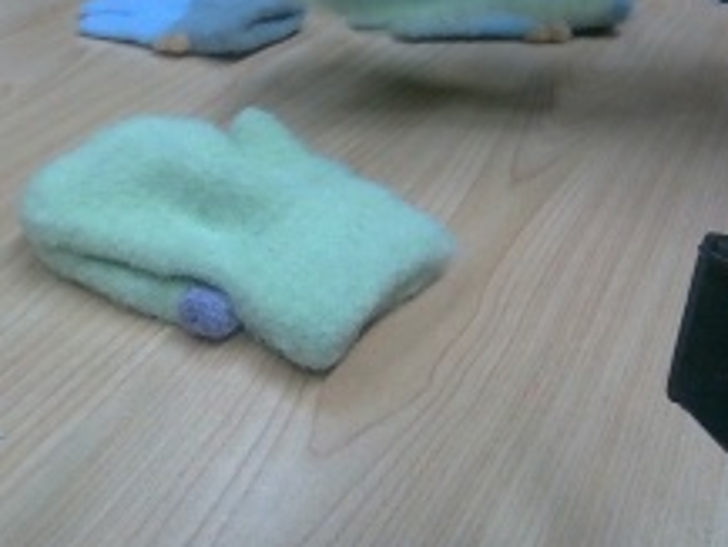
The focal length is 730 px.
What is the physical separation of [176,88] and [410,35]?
11.9 centimetres

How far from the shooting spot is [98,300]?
0.196m

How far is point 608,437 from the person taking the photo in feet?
0.554

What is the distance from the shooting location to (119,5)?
1.216 feet

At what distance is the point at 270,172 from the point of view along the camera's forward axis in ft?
0.702

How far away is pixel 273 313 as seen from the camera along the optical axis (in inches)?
6.85

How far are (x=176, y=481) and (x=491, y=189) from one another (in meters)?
0.143

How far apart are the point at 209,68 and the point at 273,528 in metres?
0.231

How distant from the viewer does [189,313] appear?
180 millimetres

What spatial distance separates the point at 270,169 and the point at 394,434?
0.090 meters

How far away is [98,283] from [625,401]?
5.32 inches

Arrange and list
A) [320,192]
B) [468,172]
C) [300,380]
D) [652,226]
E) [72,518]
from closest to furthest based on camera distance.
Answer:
1. [72,518]
2. [300,380]
3. [320,192]
4. [652,226]
5. [468,172]

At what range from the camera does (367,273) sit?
0.598 ft

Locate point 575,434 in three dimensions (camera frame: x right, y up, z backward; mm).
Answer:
(45, -35, -169)

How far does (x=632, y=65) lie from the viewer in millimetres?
329

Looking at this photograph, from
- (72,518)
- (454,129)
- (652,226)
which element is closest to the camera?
(72,518)

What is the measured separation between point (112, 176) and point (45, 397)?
66 millimetres

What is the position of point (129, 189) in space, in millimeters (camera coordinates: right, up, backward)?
(-66, 24, -197)

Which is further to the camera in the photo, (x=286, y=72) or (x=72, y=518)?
(x=286, y=72)

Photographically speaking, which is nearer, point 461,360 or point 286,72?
point 461,360

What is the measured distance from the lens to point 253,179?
0.685ft

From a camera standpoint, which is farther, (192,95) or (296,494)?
(192,95)

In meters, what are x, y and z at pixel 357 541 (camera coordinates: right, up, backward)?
(-0.002, -0.052, -0.145)
